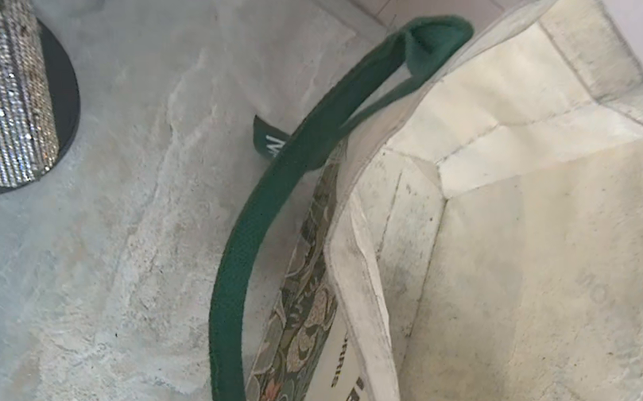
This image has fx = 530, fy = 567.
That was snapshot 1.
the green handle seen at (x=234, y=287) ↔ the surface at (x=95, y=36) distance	19.3 cm
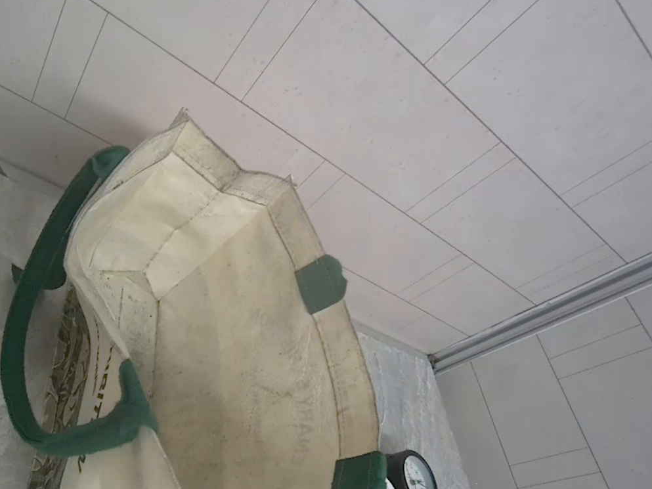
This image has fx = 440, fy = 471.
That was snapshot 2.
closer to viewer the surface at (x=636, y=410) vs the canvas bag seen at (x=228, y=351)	The canvas bag seen at (x=228, y=351)
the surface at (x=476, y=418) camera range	90.0 cm
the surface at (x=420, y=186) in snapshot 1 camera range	44.3 cm
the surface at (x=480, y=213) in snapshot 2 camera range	70.8 cm
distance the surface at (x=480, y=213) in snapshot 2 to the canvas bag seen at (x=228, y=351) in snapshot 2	43.7 cm
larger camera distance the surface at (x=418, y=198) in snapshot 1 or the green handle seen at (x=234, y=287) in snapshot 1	The surface at (x=418, y=198) in snapshot 1
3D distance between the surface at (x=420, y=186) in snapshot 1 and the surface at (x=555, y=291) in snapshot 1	15.2 cm
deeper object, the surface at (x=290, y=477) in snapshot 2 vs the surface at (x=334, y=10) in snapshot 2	The surface at (x=334, y=10) in snapshot 2
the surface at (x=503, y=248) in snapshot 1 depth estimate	37.1 cm
